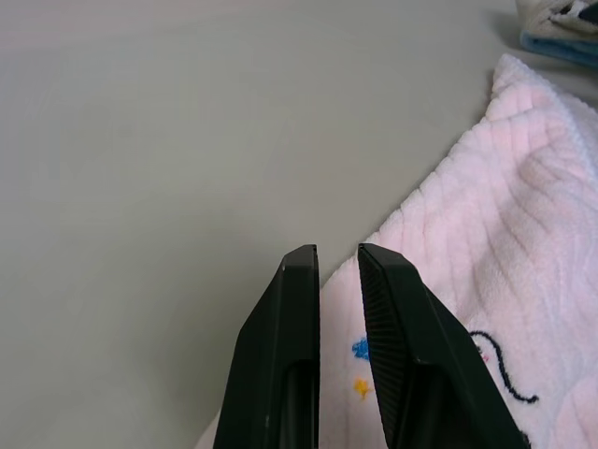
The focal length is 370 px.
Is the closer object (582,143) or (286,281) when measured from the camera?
(286,281)

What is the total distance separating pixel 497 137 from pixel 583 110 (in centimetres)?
8.9

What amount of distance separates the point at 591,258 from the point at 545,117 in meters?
0.137

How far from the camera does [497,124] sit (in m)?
0.266

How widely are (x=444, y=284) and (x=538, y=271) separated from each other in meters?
0.041

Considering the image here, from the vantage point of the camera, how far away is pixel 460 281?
6.62 inches

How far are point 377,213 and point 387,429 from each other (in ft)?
0.486

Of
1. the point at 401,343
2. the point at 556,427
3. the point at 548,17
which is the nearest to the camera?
the point at 401,343

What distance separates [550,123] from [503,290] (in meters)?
0.162

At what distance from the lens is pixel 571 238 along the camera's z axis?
17.1cm

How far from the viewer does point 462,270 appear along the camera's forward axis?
0.567ft

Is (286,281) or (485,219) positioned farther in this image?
(485,219)

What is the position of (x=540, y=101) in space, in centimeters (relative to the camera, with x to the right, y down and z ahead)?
(18.1, -9.4, 27.4)

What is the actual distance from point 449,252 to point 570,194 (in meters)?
0.078

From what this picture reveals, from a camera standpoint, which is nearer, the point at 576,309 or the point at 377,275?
the point at 377,275

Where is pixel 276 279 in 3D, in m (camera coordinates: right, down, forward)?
(-0.005, 0.011, 0.077)

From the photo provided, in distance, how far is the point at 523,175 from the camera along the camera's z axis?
22.5cm

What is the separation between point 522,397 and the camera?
0.435 feet

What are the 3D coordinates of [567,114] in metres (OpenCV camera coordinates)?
(0.188, -0.078, 0.254)

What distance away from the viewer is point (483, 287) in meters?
0.163

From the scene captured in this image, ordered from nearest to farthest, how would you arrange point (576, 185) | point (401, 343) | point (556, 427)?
1. point (401, 343)
2. point (556, 427)
3. point (576, 185)

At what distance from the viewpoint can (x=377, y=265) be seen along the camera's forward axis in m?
0.081

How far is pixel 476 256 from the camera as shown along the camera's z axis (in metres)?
0.180
